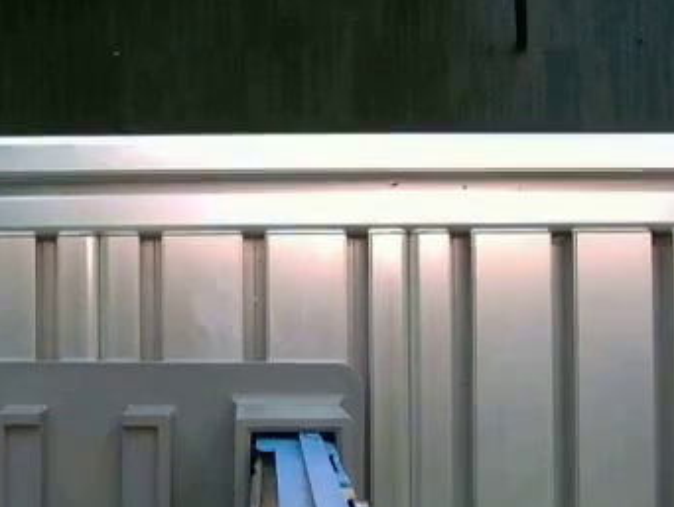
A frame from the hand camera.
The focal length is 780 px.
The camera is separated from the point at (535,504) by 0.304 m.
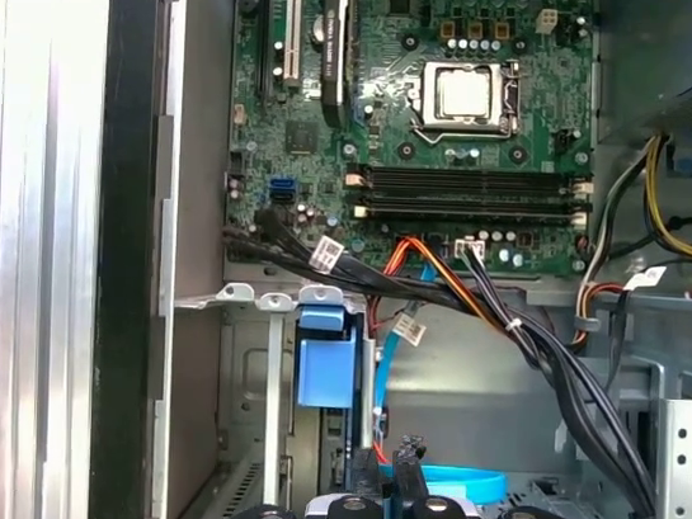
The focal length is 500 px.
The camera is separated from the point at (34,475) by 0.357 m.
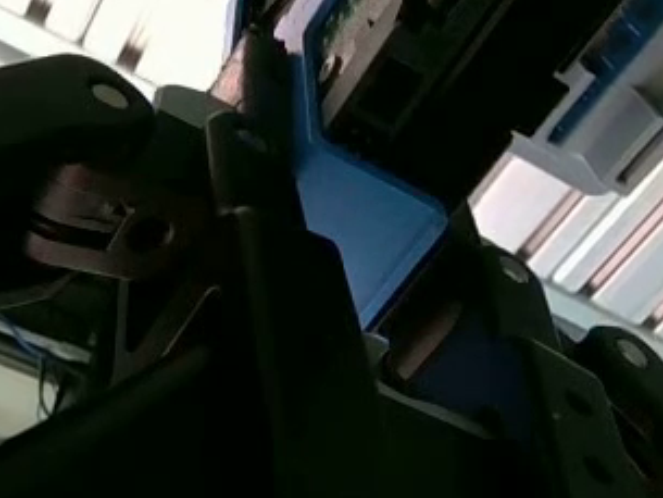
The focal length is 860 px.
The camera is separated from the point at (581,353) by 0.127 m.
